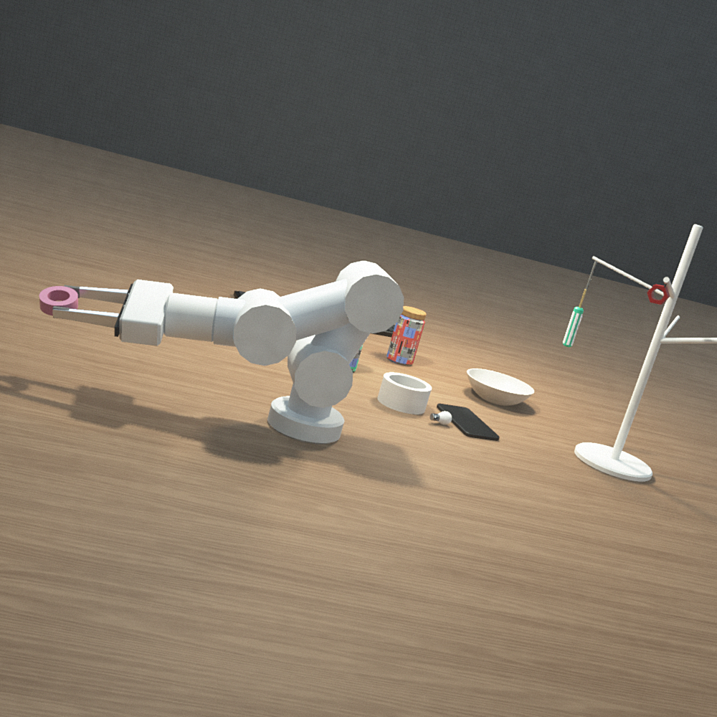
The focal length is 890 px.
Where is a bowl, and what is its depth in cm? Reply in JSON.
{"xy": [500, 383], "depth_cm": 200.5}
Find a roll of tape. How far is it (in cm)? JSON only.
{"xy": [55, 295], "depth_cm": 133.4}
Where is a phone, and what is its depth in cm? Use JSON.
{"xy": [469, 422], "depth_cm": 170.9}
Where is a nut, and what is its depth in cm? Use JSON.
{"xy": [651, 294], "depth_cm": 155.8}
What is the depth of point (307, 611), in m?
0.936
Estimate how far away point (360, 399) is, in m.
1.700
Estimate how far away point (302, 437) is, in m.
1.398
